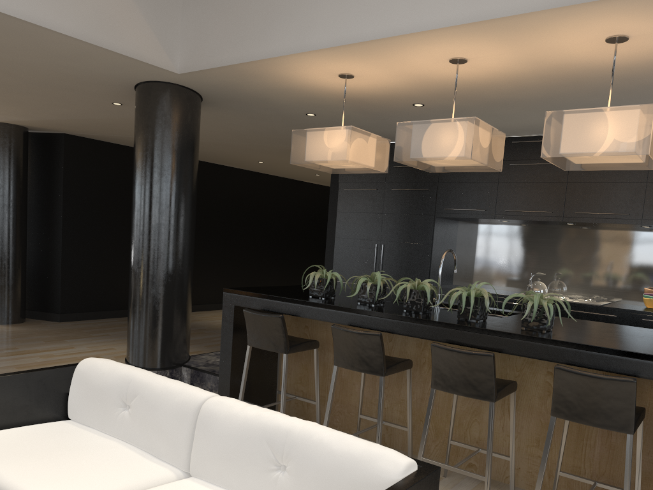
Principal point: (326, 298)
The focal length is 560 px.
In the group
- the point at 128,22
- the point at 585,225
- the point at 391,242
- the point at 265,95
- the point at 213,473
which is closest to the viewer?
the point at 213,473

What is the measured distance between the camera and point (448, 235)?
698cm

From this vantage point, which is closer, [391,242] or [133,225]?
[133,225]

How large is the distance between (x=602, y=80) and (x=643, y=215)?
1917 millimetres

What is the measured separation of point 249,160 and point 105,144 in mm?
2289

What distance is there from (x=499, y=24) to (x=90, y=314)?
7.44 metres

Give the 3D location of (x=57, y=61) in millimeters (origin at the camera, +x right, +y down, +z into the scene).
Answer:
(-2122, -1874, 4445)

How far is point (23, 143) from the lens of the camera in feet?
25.4

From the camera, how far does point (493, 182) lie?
6188 millimetres

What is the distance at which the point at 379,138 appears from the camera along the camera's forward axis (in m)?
4.24

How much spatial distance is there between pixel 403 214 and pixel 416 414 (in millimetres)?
3394

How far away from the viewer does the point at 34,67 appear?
466 centimetres

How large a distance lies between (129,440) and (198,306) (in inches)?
313

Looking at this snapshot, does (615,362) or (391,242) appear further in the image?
(391,242)

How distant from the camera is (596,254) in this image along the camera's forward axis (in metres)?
6.24

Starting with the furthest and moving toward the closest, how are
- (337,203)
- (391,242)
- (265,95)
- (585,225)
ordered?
1. (337,203)
2. (391,242)
3. (585,225)
4. (265,95)

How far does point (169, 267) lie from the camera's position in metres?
5.05

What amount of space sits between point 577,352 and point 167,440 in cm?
202

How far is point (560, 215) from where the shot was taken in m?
5.79

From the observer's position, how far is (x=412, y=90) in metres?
4.55

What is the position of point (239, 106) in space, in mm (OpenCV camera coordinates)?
(-858, -1900, 5551)

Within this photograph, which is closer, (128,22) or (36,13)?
(36,13)

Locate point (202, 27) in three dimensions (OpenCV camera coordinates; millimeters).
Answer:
(-961, -2101, 4364)
